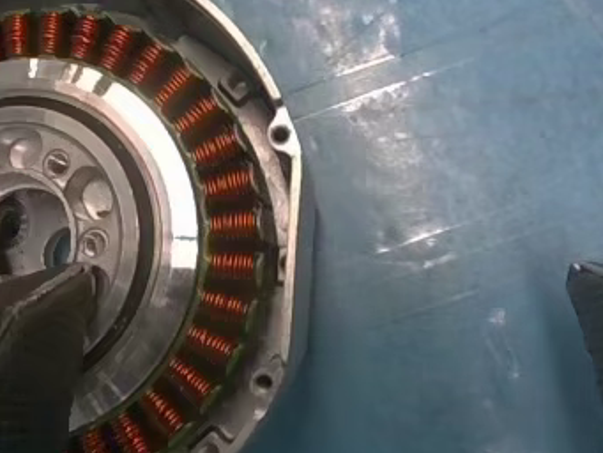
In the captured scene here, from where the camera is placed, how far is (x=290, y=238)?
101mm

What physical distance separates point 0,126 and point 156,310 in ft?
0.13

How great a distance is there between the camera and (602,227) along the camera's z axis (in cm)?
12.4

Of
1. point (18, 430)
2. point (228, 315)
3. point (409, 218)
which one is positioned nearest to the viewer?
point (18, 430)

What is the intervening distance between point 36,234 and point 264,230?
0.124 feet

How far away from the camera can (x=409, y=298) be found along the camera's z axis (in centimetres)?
12.5

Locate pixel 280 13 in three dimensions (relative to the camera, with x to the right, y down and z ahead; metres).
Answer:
(-0.004, -0.041, 0.133)

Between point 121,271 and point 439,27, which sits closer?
point 121,271

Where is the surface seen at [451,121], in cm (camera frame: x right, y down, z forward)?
(2.7, -1.9, 12.8)

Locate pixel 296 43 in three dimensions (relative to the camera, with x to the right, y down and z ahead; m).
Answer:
(-0.001, -0.035, 0.132)

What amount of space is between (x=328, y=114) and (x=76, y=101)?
0.150ft

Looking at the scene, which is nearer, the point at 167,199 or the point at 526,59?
the point at 167,199

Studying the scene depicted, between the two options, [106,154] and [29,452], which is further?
[106,154]

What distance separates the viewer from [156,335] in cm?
10.4

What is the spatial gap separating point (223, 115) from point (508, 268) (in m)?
0.06

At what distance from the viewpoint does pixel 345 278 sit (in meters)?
0.13

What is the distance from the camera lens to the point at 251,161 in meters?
0.11

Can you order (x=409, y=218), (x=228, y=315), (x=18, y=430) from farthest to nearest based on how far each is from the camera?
1. (x=409, y=218)
2. (x=228, y=315)
3. (x=18, y=430)

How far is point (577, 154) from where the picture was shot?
0.12 m

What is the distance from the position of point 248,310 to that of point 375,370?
0.03 metres

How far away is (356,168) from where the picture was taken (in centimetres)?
12.8

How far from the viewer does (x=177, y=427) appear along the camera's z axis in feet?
0.33

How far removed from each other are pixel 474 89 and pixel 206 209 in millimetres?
56
